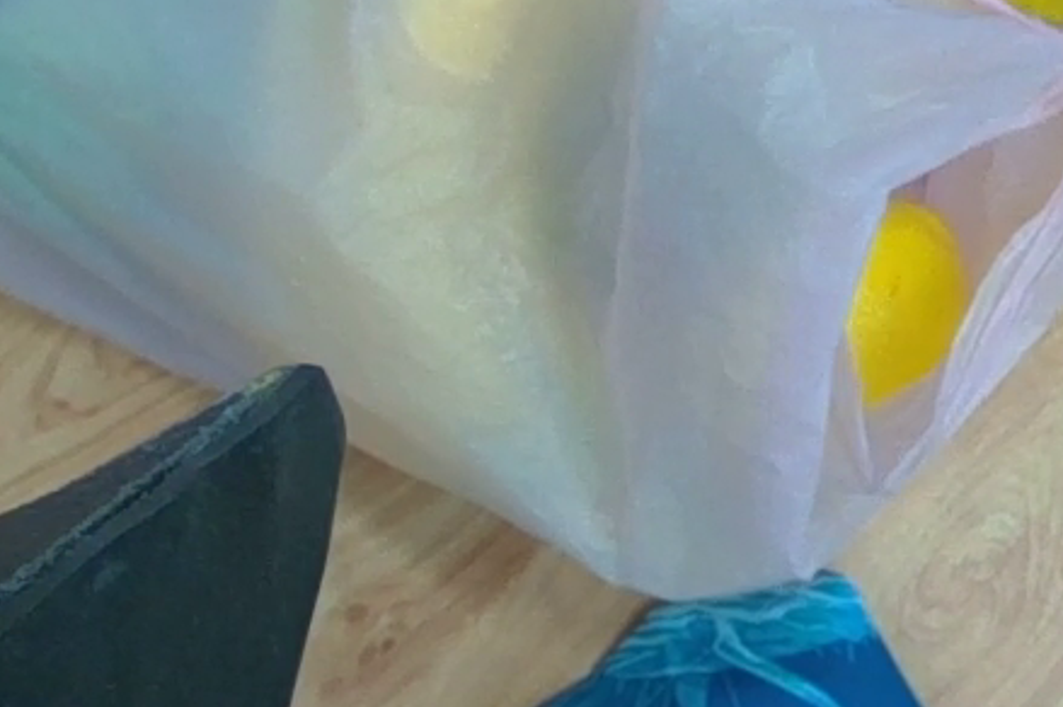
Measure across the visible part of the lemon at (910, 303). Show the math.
Real size ≈ 5.1 cm
Endpoints: (878, 405), (938, 216)
Apparent size = √((938 - 878)² + (405 - 216)²) = 198 px
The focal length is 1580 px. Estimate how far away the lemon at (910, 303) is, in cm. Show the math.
Distance from the camera = focal length · real size / apparent size = 1580 · 5.1 / 198 = 40.7 cm
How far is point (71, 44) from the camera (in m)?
0.335
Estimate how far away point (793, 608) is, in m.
0.402
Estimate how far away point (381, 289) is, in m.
0.332
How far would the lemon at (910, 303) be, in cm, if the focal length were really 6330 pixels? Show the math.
Distance from the camera = focal length · real size / apparent size = 6330 · 5.1 / 198 = 163.0 cm
